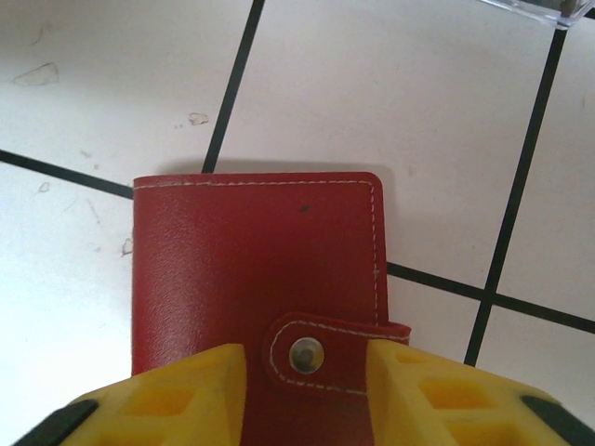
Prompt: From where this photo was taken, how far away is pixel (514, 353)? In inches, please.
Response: It's roughly 4.6in from the lens.

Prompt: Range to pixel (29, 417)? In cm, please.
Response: 12.0cm or so.

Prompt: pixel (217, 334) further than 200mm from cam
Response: Nope

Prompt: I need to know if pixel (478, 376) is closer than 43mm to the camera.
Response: Nope

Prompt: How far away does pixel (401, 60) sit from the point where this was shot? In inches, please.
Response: Somewhere near 4.8in.

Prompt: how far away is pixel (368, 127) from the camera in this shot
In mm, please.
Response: It's roughly 121mm from the lens.

